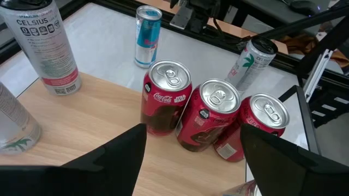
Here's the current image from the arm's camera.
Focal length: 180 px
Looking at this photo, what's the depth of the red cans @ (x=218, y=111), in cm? Somewhere near 20.5 cm.
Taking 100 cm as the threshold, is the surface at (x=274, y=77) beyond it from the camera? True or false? false
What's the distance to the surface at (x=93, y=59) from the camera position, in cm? Approximately 43.2 cm.
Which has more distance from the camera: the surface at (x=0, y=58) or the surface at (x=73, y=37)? It's the surface at (x=73, y=37).
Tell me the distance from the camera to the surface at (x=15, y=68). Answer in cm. Its depth is about 37.1 cm.
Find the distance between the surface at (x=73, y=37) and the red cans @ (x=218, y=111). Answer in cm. I'd say 44.7 cm.
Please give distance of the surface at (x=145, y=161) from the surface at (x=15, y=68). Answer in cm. roughly 35.1 cm
